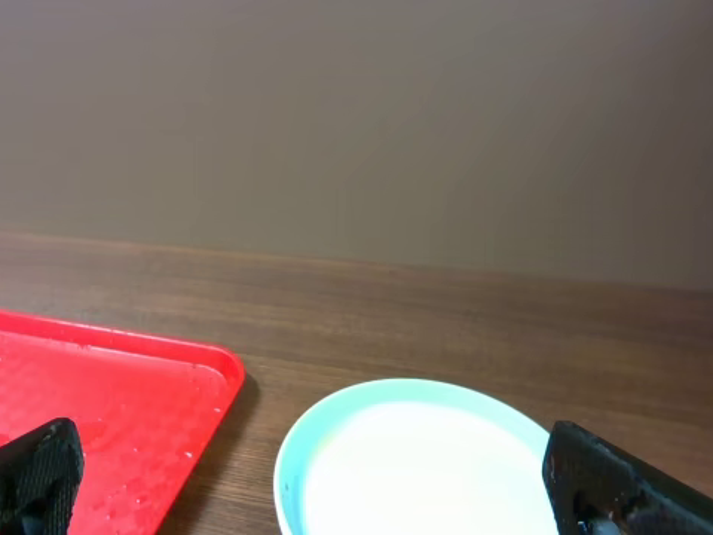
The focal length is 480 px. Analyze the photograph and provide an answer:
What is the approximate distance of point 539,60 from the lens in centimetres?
52.9

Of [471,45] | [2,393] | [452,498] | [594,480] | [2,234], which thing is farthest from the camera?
[2,234]

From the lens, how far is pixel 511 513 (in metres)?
0.301

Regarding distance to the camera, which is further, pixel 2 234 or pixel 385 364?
pixel 2 234

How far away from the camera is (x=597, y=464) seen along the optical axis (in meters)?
0.082

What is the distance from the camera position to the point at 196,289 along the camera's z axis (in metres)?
0.544

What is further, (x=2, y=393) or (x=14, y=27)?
(x=14, y=27)

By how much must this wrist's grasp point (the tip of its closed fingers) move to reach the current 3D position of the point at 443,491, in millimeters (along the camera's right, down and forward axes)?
(63, 107, 216)

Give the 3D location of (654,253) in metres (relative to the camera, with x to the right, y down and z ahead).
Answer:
(0.355, -0.017, 0.608)

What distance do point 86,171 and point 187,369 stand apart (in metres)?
0.377

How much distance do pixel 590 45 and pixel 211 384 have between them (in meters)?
0.506

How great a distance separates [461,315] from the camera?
0.525 m

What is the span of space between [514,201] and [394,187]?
0.144 metres

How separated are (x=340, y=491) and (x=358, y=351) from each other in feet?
0.543

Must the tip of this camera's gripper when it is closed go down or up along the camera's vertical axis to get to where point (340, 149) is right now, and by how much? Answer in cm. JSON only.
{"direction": "up", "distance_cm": 17.7}

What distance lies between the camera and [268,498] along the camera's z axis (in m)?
0.300

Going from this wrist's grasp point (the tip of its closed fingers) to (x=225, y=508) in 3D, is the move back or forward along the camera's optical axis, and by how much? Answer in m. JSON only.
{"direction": "forward", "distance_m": 0.195}

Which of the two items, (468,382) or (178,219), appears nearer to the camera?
(468,382)

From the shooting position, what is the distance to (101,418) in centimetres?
34.6

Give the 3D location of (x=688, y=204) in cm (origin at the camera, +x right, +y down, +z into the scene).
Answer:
(37.8, -7.2, 58.2)

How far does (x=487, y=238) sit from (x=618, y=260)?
15.9 centimetres

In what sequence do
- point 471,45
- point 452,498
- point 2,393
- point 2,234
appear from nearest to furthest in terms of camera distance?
point 452,498 → point 2,393 → point 471,45 → point 2,234

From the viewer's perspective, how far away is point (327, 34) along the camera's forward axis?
53.1cm

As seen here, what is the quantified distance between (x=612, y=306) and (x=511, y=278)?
0.113 meters

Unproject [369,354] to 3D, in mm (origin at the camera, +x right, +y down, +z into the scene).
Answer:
(11, 81, 450)

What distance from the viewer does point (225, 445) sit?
336 mm

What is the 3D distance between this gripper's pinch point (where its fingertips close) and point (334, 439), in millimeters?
254
